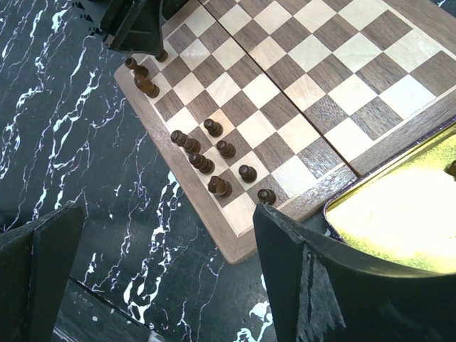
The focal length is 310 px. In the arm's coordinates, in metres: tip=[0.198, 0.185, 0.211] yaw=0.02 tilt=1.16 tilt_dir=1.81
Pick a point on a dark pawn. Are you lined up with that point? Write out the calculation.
Dark pawn: at (214, 127)
Spot straight below the gripper: (256, 230)
Offset right in the picture: about -0.027 m
Offset up in the picture: about 0.103 m
Picture right, in the arm's axes = (cos(yaw), sin(yaw)) = (cos(0.02), sin(0.02)) = (1.000, 0.020)
Picture up, in the arm's axes = (-sin(yaw), cos(yaw)) = (-0.020, 1.000)
Move = offset right * picture right + offset up * picture up = -0.027 * (1.000, 0.020) + 0.103 * (-0.020, 1.000) = (-0.029, 0.102) m
Goal = tip + move = (0.198, 0.185) + (-0.029, 0.102) = (0.169, 0.287) m
Distance to move = sqrt((-0.029)^2 + 0.102^2) = 0.106 m
Lined up (within 0.02 m)? 0.106 >= 0.02, so no
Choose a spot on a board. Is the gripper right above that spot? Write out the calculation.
Board: at (216, 87)
Spot straight below the gripper: (256, 230)
Offset right in the picture: about -0.029 m
Offset up in the picture: about 0.157 m
Picture right, in the arm's axes = (cos(yaw), sin(yaw)) = (cos(0.02), sin(0.02)) = (1.000, 0.020)
Picture up, in the arm's axes = (-sin(yaw), cos(yaw)) = (-0.020, 1.000)
Move = offset right * picture right + offset up * picture up = -0.029 * (1.000, 0.020) + 0.157 * (-0.020, 1.000) = (-0.032, 0.156) m
Goal = tip + move = (0.198, 0.185) + (-0.032, 0.156) = (0.166, 0.341) m
Distance to move = sqrt((-0.032)^2 + 0.156^2) = 0.159 m
Lined up (within 0.02 m)? 0.159 >= 0.02, so no
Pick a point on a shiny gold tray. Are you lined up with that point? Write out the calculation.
Shiny gold tray: at (402, 215)
Spot straight below the gripper: (256, 230)
Offset right in the picture: about 0.129 m
Offset up in the picture: about 0.008 m
Picture right, in the arm's axes = (cos(yaw), sin(yaw)) = (cos(0.02), sin(0.02)) = (1.000, 0.020)
Picture up, in the arm's axes = (-sin(yaw), cos(yaw)) = (-0.020, 1.000)
Move = offset right * picture right + offset up * picture up = 0.129 * (1.000, 0.020) + 0.008 * (-0.020, 1.000) = (0.129, 0.011) m
Goal = tip + move = (0.198, 0.185) + (0.129, 0.011) = (0.327, 0.196) m
Distance to move = sqrt(0.129^2 + 0.011^2) = 0.129 m
Lined up (within 0.02 m)? 0.129 >= 0.02, so no
